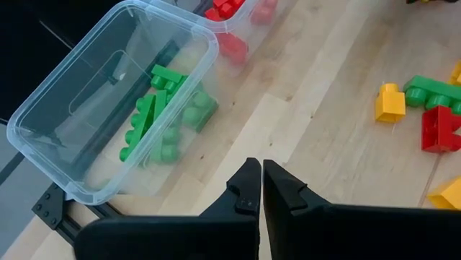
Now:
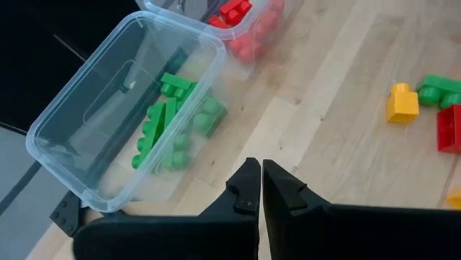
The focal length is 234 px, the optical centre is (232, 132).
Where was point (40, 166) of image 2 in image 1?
[23, 158]
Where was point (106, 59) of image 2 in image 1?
[95, 48]
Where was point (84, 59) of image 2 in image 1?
[70, 47]
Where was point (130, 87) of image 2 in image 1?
[120, 78]
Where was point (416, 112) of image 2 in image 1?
[403, 112]
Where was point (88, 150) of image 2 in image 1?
[74, 142]
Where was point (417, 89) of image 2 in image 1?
[404, 90]
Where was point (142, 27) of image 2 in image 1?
[132, 16]
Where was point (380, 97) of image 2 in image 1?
[369, 97]
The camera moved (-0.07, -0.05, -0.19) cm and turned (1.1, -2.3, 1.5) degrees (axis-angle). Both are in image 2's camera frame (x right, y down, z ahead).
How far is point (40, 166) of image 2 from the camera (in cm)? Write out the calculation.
In image 1: (23, 158)
Lens distortion: small
With the camera's turn undone = (23, 158) rotated by (-1.1, 2.3, -1.5) degrees = (40, 167)
Disparity in y = 167 - 166 = 1 px, too small to triangulate
Depth by eye ≈ 160.5 cm
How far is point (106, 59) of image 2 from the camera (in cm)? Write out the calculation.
In image 1: (95, 48)
Lens distortion: small
With the camera's turn undone = (95, 48) rotated by (-1.1, 2.3, -1.5) degrees = (106, 58)
Disparity in y = 58 - 59 = -1 px, too small to triangulate
Depth by eye ≈ 36.2 cm
